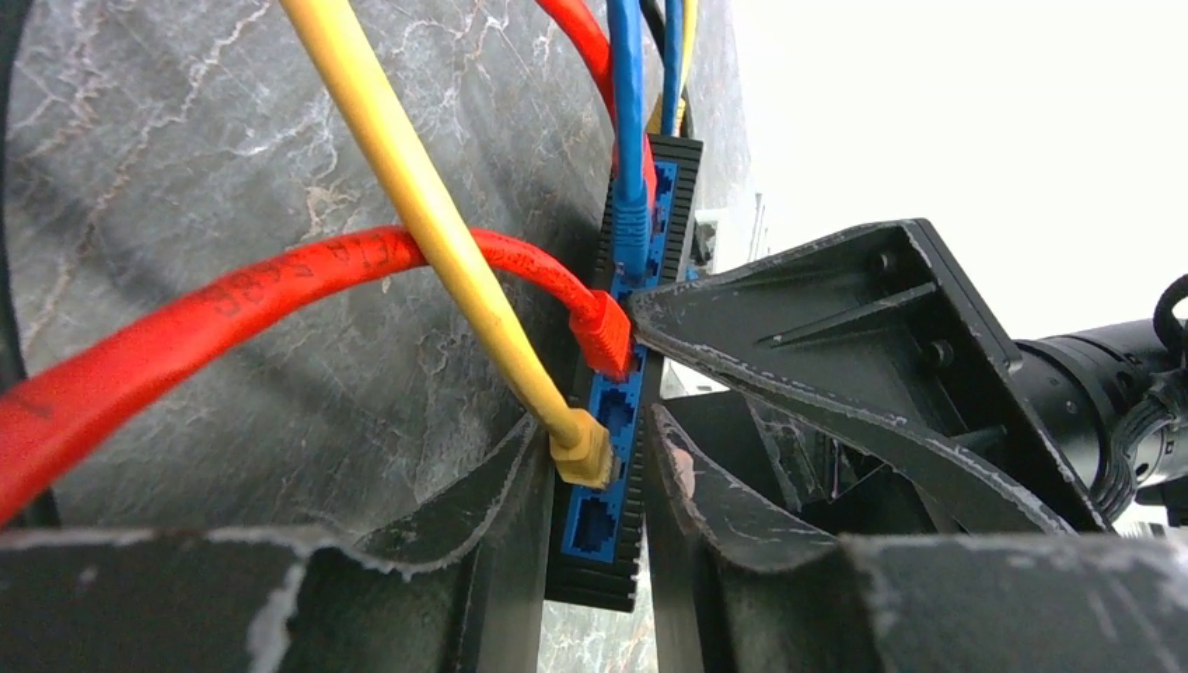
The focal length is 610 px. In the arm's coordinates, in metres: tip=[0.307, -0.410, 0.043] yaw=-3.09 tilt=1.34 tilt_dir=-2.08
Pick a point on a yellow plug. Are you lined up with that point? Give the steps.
Yellow plug: pixel (587, 459)
Going straight down, the gripper lands at: (480, 412)
Offset right in the picture ≈ -0.011 m (measured parallel to the ground, though from here the point appears right of the landing spot)
Offset up in the picture ≈ -0.009 m
Picture right, in the arm's axes = (cos(yaw), sin(yaw)) = (cos(-3.09), sin(-3.09)) = (-0.999, -0.052)
Picture up, in the arm's axes = (-sin(yaw), cos(yaw)) = (0.052, -0.999)
Move = offset right · picture right + offset up · picture up = -0.011 · (-0.999, -0.052) + (-0.009) · (0.052, -0.999) = (0.011, 0.010) m
New position = tip + move = (0.307, -0.410) + (0.011, 0.010) = (0.318, -0.400) m
Length of the move = √(0.011² + 0.010²) = 0.015 m
Lined up (within 0.02 m)? 0.015 < 0.02, so yes
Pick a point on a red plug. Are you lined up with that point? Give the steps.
Red plug: pixel (604, 330)
Going straight down, the gripper lands at: (480, 412)
Offset right in the picture ≈ -0.003 m
Offset up in the picture ≈ 0.021 m
Picture right, in the arm's axes = (cos(yaw), sin(yaw)) = (cos(-3.09), sin(-3.09)) = (-0.999, -0.052)
Picture up, in the arm's axes = (-sin(yaw), cos(yaw)) = (0.052, -0.999)
Move = offset right · picture right + offset up · picture up = -0.003 · (-0.999, -0.052) + 0.021 · (0.052, -0.999) = (0.004, -0.021) m
New position = tip + move = (0.307, -0.410) + (0.004, -0.021) = (0.311, -0.431) m
Length of the move = √(0.004² + (-0.021)²) = 0.021 m
Lined up (within 0.02 m)? 0.021 ≥ 0.02, so no
